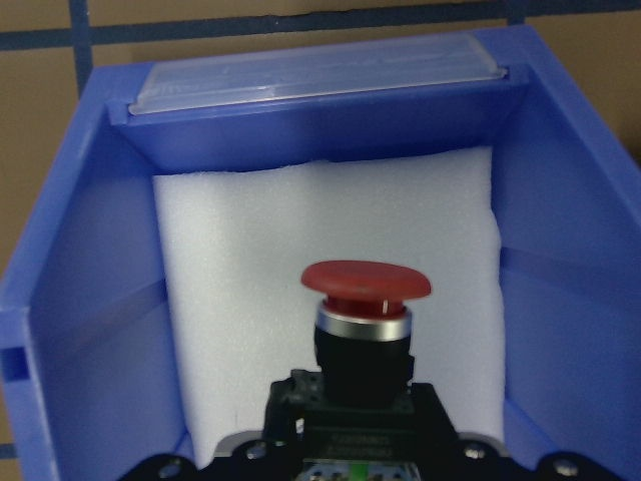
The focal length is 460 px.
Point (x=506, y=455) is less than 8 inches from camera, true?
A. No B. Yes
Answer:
B.
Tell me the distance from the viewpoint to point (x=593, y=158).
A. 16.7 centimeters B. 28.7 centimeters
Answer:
A.
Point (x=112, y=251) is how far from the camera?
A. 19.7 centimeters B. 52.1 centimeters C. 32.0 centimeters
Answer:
A.
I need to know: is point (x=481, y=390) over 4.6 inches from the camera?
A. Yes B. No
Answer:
A.
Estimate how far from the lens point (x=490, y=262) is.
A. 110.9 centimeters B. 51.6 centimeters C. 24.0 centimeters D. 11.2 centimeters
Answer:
C.
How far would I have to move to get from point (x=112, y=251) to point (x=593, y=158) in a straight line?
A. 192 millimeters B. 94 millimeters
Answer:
A.
